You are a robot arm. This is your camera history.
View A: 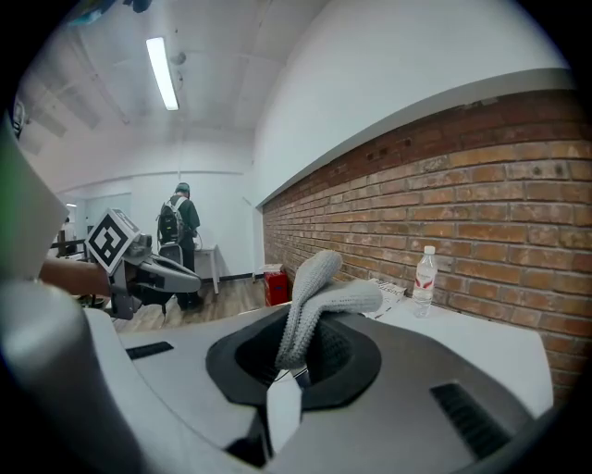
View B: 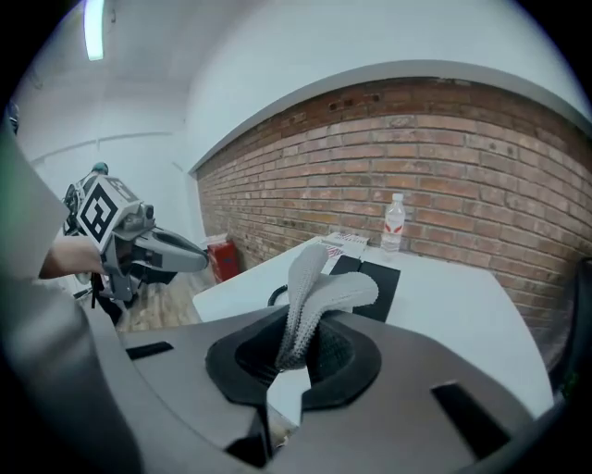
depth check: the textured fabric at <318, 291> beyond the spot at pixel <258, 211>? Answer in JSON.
{"estimate": false}
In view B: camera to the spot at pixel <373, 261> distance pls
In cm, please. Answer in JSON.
{"estimate_cm": 44.8}
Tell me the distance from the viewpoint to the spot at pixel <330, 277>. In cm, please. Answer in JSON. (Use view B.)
{"estimate_cm": 10.8}
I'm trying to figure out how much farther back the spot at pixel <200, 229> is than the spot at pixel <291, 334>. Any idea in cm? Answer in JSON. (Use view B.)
{"estimate_cm": 213.6}
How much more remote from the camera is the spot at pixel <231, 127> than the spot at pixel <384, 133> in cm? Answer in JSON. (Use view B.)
{"estimate_cm": 36.3}
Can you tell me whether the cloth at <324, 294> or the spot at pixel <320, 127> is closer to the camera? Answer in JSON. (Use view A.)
{"estimate": "cloth at <324, 294>"}
